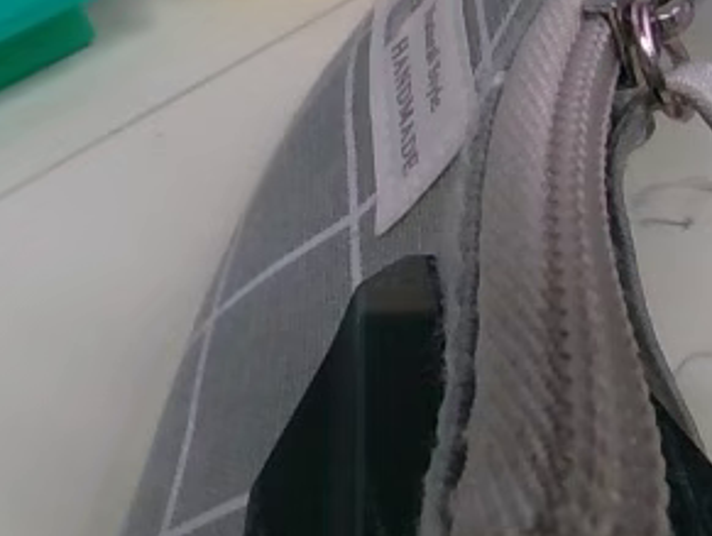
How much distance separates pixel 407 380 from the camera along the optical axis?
7.0 cm

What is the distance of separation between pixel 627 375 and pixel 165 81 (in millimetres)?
263

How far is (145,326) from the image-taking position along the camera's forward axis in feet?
0.688

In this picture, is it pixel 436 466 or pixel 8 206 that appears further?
pixel 8 206

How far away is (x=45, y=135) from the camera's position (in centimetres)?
29.8

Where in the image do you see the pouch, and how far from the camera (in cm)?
(387, 113), 13.7 cm

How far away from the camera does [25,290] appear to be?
0.769ft

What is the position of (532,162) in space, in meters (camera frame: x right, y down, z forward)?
(0.013, -0.008, 0.071)

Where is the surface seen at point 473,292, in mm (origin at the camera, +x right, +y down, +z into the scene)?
(8, 2, 67)

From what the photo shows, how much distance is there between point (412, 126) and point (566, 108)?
0.181ft

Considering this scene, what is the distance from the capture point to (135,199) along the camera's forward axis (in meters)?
0.255

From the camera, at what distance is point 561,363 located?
0.063 meters

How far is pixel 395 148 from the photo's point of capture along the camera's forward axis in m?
0.130

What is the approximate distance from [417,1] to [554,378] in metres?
0.106

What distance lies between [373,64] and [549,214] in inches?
3.56

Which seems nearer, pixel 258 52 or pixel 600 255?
pixel 600 255

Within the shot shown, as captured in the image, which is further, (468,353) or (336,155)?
(336,155)

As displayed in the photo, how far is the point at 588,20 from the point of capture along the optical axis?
0.274ft
